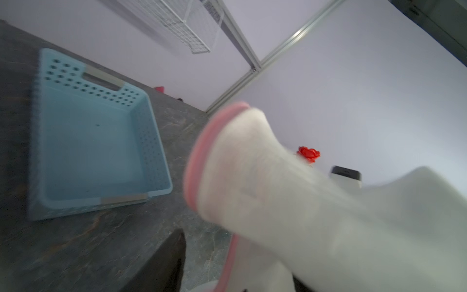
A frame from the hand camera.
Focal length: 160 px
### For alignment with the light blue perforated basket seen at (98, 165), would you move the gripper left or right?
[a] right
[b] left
b

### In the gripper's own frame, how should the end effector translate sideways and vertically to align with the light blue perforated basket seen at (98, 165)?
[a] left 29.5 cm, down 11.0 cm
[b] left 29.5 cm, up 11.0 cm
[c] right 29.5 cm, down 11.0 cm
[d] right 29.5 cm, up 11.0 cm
a

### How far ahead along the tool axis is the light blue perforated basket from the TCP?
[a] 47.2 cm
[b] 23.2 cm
b

